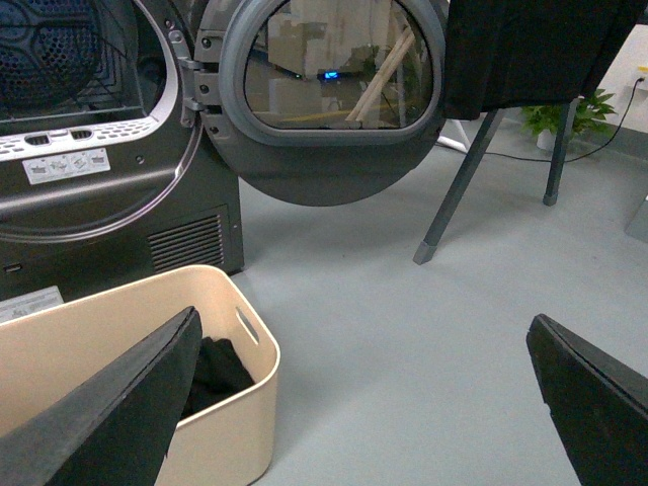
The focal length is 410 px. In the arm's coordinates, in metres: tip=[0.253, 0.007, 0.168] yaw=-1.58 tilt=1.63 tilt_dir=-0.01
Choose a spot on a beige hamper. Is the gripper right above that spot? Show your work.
Beige hamper: at (218, 420)
Where the gripper would land: below the picture
Error right in the picture ≈ -0.113 m
Error up in the picture ≈ 0.219 m
Picture right, in the arm's axes = (cos(yaw), sin(yaw)) = (cos(-1.58), sin(-1.58)) = (-0.009, -1.000)
Picture up, in the arm's axes = (-sin(yaw), cos(yaw)) = (1.000, -0.009)
Move = error right * picture right + error up * picture up = -0.113 * (-0.009, -1.000) + 0.219 * (1.000, -0.009) = (0.220, 0.111) m
New position = tip + move = (0.253, 0.007) + (0.220, 0.111) = (0.473, 0.118) m
Length of the move = sqrt(0.220^2 + 0.111^2) = 0.246 m
Lined up (within 0.02 m)? 0.246 >= 0.02, so no
